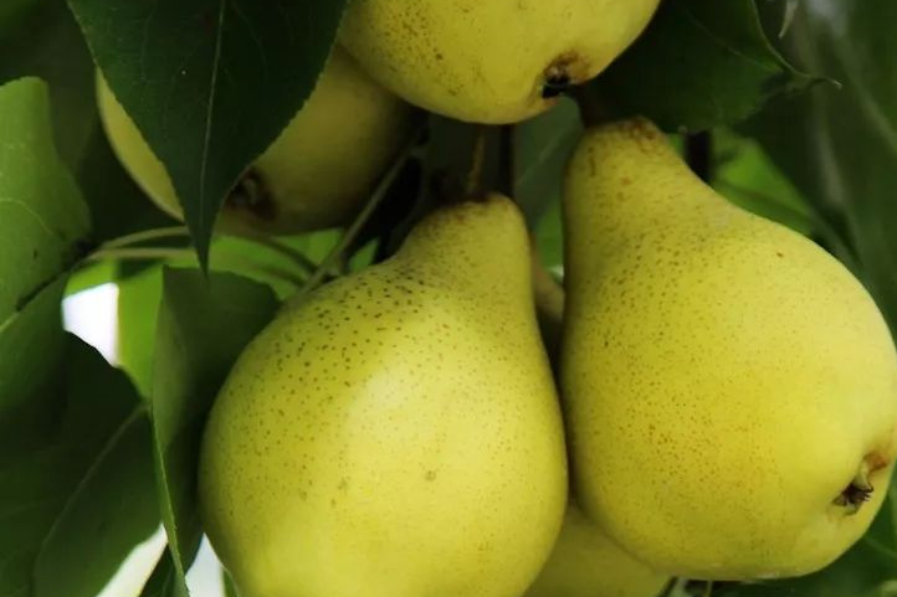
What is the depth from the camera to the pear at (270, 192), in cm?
85.6
